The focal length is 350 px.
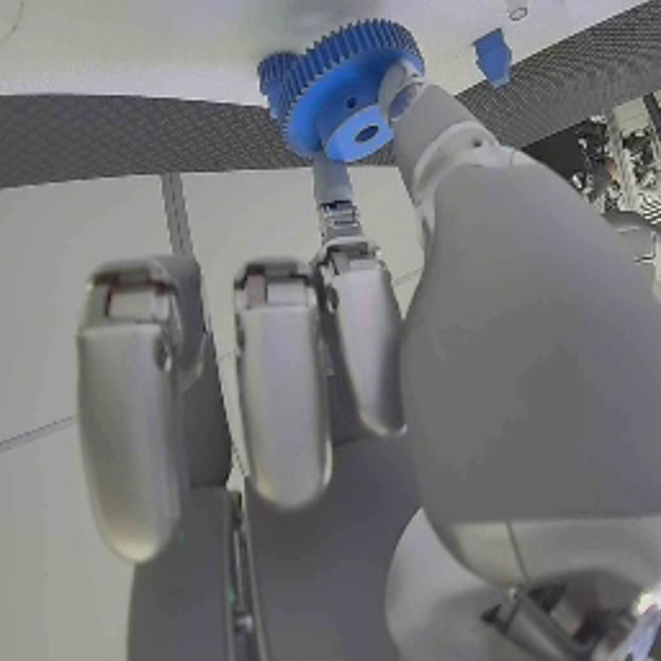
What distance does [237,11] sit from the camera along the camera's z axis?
0.11 meters

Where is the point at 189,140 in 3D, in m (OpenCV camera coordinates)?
(-0.102, -0.098, 0.219)

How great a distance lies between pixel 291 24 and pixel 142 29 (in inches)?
2.48

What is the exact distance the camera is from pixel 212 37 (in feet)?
0.40

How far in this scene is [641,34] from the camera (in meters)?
0.16

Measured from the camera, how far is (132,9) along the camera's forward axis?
0.304 ft

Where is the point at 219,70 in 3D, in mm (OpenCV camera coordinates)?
(-59, -96, 148)

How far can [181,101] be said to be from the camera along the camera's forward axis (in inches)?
6.73

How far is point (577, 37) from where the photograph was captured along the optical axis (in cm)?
16.7

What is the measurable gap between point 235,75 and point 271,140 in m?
0.11

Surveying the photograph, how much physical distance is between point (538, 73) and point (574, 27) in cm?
8.3

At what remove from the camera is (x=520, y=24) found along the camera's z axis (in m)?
0.15

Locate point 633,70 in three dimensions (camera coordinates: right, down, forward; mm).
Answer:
(333, -222, 233)

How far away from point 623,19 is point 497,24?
122 millimetres

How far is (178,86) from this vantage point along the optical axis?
5.93 inches

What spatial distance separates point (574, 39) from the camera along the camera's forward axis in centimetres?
17.1
